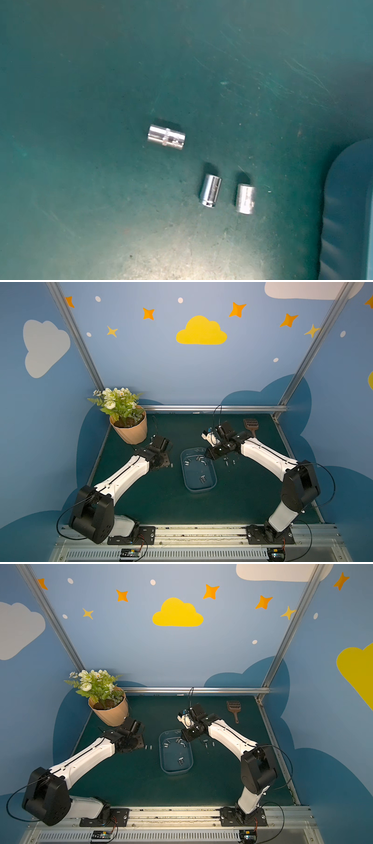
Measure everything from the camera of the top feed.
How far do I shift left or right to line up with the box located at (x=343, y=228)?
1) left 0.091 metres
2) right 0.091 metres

2)

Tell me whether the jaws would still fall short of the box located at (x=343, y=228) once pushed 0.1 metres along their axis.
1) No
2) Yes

1)

